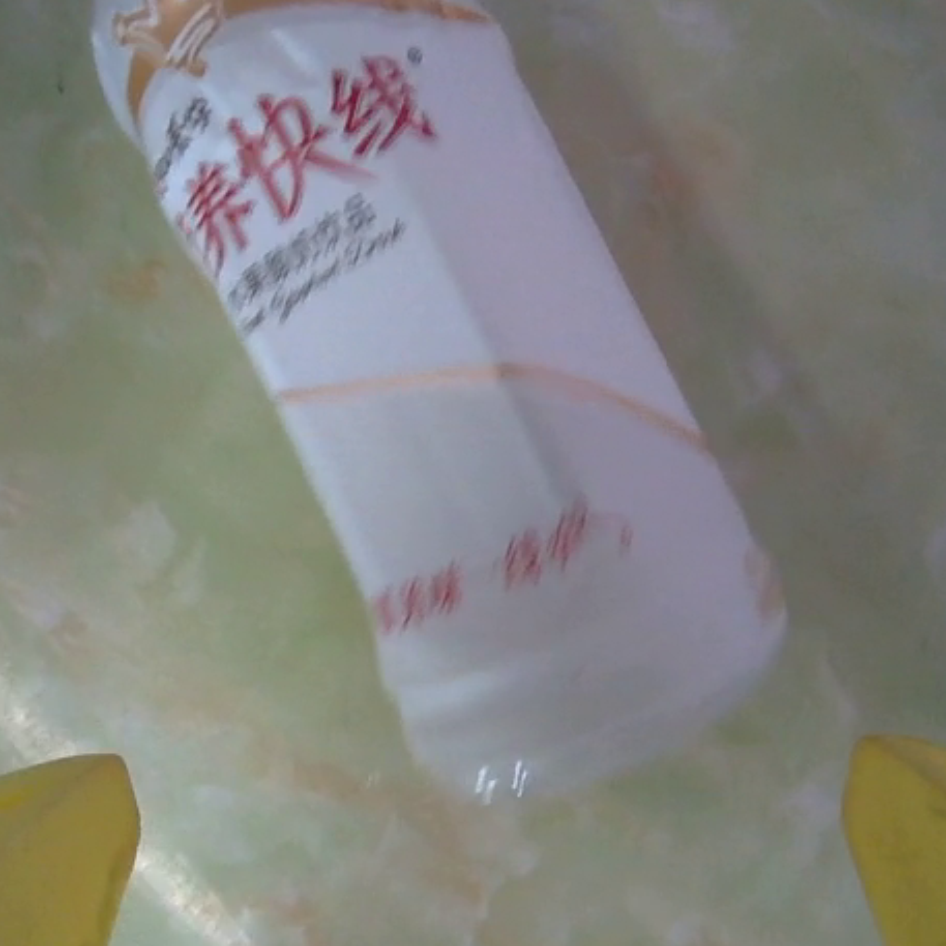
Along where the gripper points, the separation between its tips and the white bottle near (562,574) is 2.9cm.
The vertical component of the white bottle's offset from the gripper axis, in the wrist image, is 1.0cm up.
The horizontal offset in the image from the tool tip to the white bottle is 1.1cm to the right.
